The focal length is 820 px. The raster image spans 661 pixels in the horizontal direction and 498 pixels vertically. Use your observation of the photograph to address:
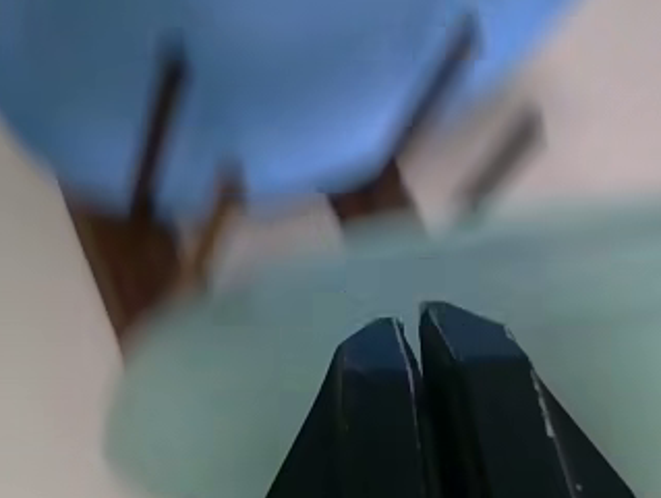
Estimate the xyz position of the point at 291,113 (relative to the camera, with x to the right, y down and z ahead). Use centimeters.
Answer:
(-1.3, -4.6, 28.0)

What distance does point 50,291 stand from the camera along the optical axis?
0.265m

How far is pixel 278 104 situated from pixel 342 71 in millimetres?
24

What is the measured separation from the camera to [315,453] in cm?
7.1

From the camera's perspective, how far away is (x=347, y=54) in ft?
0.889

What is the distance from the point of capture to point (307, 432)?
0.073 m

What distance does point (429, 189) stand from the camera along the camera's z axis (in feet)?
1.100

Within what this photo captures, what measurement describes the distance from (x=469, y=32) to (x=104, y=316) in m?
0.156

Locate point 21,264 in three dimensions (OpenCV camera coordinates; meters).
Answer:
(-0.100, 0.005, 0.267)

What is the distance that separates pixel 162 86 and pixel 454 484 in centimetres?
17.8

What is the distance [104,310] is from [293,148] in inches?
3.38

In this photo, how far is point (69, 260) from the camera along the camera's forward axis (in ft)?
0.897

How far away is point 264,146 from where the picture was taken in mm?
286

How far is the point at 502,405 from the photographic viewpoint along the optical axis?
0.071 meters

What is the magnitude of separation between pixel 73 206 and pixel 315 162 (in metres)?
0.086

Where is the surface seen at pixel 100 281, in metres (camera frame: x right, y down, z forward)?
(-0.074, 0.010, 0.264)

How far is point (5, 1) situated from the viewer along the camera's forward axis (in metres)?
0.182
